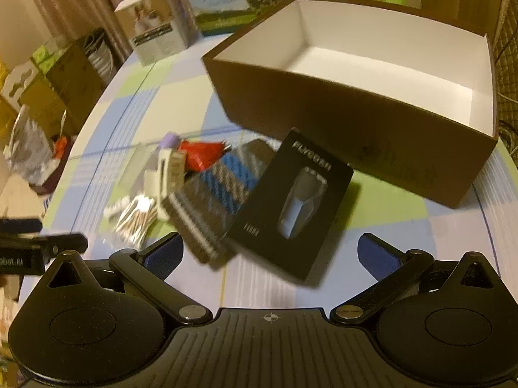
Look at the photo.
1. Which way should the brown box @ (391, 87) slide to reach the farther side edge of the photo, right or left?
Left
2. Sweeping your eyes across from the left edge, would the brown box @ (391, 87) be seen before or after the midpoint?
After
